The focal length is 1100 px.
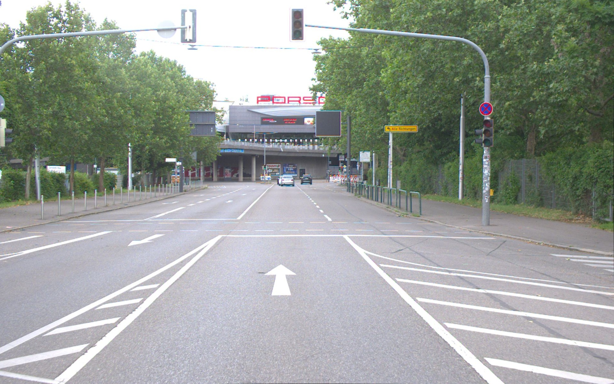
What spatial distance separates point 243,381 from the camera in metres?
8.24

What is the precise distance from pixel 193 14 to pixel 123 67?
34.0 metres

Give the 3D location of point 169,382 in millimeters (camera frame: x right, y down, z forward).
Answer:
(-1014, 1451, 8222)

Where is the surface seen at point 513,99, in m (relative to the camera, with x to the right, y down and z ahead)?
(7.43, -3.15, 39.06)

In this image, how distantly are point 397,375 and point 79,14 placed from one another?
158ft

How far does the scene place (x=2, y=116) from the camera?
33.2m

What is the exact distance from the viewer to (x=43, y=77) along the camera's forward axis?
174ft

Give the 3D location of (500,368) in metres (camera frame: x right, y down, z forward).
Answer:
(1.57, 1.44, 8.82)

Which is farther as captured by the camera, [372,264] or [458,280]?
[372,264]

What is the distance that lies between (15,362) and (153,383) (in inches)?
59.3

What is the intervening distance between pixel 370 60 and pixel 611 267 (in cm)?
5328

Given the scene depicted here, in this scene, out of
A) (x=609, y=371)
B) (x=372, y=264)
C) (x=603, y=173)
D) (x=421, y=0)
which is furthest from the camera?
(x=421, y=0)

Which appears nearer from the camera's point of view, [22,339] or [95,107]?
[22,339]

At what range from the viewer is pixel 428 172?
79685 mm

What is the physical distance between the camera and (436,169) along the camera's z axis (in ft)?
247

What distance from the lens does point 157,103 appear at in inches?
3086

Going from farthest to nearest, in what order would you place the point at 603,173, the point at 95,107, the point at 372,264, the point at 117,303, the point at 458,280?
the point at 95,107 → the point at 603,173 → the point at 372,264 → the point at 458,280 → the point at 117,303

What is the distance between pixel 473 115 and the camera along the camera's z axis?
56.7m

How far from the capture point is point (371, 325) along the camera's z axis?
1138 cm

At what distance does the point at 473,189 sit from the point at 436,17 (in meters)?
20.3

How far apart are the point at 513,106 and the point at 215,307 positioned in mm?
27843

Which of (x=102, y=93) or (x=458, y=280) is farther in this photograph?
(x=102, y=93)

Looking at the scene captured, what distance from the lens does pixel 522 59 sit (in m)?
39.7
